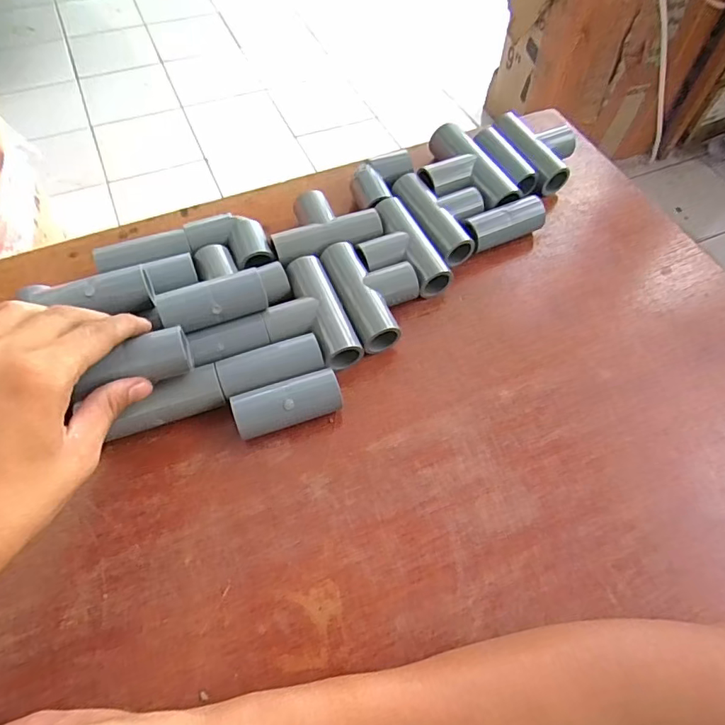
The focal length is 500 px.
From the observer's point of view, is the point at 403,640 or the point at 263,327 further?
the point at 263,327

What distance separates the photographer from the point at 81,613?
0.28m

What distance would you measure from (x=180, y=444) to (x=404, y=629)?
0.582ft

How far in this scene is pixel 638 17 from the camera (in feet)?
3.88

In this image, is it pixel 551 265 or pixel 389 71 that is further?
pixel 389 71

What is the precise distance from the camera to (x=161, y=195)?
1.43m

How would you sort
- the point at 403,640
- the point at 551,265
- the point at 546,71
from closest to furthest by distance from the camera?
1. the point at 403,640
2. the point at 551,265
3. the point at 546,71

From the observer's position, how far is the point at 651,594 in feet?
0.96

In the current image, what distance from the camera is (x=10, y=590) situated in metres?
0.28

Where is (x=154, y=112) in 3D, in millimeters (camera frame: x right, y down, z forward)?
(-694, -834, 1675)

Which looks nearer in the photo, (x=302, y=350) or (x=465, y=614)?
(x=465, y=614)

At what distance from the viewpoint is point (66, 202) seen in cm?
139.3

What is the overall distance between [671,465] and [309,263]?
0.945 feet

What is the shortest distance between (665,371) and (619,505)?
11.5 centimetres

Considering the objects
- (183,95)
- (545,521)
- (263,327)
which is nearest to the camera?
(545,521)

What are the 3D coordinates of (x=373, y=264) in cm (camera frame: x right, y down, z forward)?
(0.8, -7.4, 38.0)

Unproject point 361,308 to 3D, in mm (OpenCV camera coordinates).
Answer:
(-1, -39, 358)

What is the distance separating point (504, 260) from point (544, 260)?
3.6 cm

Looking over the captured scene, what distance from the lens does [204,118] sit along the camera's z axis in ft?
5.42

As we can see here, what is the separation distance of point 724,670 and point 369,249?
0.31 meters

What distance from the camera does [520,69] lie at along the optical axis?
1.45 meters

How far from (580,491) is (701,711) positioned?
0.440 ft

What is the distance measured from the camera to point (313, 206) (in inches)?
16.21
